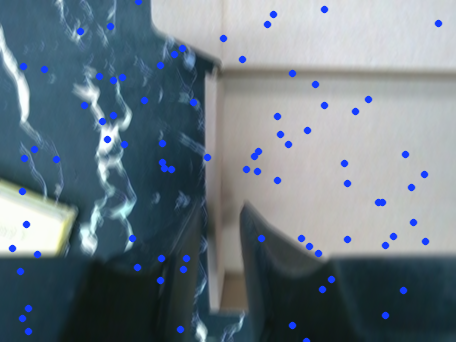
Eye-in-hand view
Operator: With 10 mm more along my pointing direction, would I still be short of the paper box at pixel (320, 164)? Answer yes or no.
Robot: yes
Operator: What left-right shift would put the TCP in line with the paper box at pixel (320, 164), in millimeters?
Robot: 57 mm to the right
